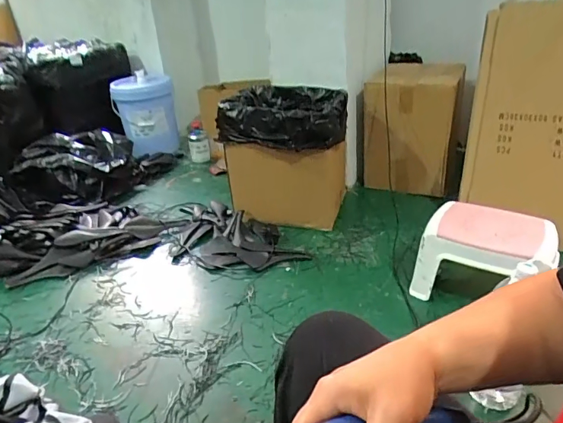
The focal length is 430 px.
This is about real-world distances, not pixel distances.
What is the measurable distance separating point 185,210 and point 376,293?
0.789 metres

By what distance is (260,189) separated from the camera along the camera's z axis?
1.413m

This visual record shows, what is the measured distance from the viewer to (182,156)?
202.4 cm

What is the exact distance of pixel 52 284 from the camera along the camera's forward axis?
1.279 metres

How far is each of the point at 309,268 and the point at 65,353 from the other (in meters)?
0.681

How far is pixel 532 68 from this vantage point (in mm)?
1263

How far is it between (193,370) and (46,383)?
321mm

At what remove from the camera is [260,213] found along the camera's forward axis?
1.497 metres

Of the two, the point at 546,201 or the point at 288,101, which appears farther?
the point at 288,101

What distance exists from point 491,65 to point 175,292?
1.177m

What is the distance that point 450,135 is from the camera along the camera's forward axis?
5.292 ft

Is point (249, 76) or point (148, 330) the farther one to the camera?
point (249, 76)

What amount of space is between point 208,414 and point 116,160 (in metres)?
1.163

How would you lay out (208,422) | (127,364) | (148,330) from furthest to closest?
(148,330)
(127,364)
(208,422)

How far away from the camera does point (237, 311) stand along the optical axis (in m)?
1.140

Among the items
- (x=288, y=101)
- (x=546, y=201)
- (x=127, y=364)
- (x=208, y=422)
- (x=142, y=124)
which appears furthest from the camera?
(x=142, y=124)

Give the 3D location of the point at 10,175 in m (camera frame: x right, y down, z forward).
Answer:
(-1.129, -0.150, 1.784)

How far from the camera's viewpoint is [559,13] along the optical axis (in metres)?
1.263

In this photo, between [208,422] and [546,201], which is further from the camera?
[546,201]

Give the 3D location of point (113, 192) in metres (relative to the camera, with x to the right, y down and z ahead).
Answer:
(-0.681, -0.076, 1.741)

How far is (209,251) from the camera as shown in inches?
53.41

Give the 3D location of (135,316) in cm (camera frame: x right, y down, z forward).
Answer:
(-39.2, 28.2, 115.4)

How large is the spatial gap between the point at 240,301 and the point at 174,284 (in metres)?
0.216
